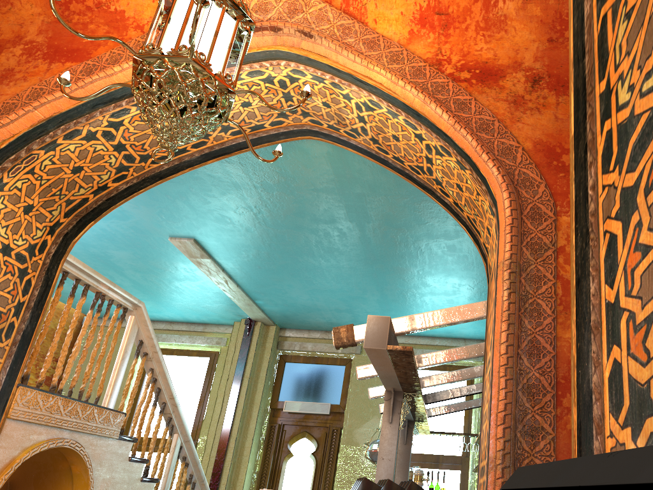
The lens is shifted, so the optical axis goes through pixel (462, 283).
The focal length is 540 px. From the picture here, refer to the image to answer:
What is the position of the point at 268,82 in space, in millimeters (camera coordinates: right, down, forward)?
(-1548, -1616, 4361)

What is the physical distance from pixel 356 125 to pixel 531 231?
2024mm

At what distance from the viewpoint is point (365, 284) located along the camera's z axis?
8.66 meters

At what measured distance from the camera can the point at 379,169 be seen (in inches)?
220

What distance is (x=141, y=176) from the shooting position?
4.68 meters

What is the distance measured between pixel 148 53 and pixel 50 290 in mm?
2919

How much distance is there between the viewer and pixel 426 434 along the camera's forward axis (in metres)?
9.02

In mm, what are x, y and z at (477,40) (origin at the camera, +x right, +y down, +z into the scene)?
(120, -1786, 3988)

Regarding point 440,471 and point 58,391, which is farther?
point 440,471

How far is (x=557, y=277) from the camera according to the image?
334 centimetres

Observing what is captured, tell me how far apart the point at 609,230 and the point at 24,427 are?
5.15 meters

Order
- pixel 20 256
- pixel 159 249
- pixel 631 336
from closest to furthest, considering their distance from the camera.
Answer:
pixel 631 336 → pixel 20 256 → pixel 159 249

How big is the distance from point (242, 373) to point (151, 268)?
2.73 metres

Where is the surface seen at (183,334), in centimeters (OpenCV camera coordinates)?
(-563, 104, 1120)

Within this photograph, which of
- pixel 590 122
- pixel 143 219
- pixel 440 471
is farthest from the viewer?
pixel 440 471

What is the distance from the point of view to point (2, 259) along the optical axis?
395 cm

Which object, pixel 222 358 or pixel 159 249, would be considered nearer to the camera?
pixel 159 249

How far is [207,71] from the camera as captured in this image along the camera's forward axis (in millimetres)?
2577

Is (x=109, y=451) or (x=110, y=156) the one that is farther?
(x=109, y=451)

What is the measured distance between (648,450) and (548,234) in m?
3.09

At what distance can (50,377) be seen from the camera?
34.2ft

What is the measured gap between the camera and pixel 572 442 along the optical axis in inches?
39.2

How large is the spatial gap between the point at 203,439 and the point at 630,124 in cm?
1138
